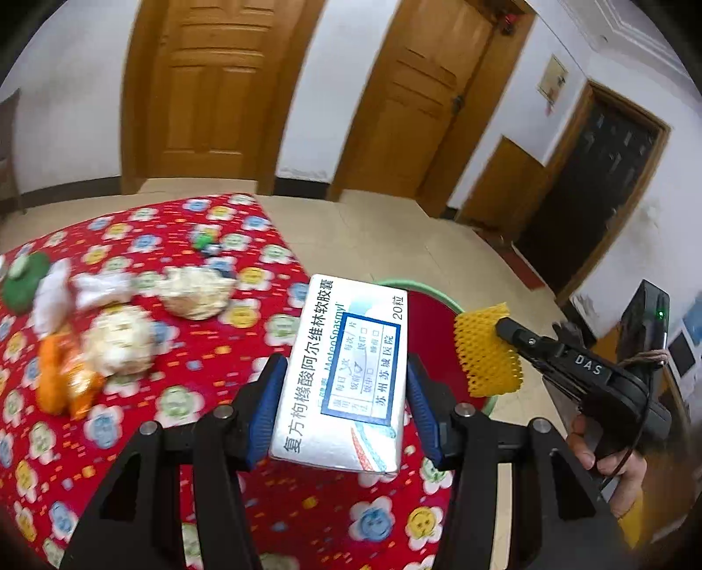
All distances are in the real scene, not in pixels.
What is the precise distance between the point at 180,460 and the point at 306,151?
5.210ft

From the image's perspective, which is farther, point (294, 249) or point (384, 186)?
point (384, 186)

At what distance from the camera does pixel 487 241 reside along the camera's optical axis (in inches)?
84.22

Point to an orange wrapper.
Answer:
[66, 376]

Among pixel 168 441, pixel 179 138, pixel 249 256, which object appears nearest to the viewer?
pixel 168 441

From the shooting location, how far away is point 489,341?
0.211 m

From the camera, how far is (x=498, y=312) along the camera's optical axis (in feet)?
0.692

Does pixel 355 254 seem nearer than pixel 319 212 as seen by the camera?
Yes

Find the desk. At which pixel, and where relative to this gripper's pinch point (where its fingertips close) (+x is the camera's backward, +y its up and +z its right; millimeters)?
(184,386), offset (-49, -43, -131)

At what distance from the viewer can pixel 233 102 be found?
118.2 cm

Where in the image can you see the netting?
(486, 346)

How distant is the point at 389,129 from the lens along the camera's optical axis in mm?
1630

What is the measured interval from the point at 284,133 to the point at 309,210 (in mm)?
480

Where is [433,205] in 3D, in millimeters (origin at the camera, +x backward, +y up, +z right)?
(-2040, 687, 699)

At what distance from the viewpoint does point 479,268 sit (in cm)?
172.4

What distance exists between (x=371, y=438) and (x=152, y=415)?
0.176 m

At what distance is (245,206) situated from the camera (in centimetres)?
38.5

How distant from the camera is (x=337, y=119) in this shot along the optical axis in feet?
4.234

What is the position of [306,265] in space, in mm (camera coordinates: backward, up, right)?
(-1193, 110, -183)

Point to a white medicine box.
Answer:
[346,372]

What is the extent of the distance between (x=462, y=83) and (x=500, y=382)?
2166 millimetres
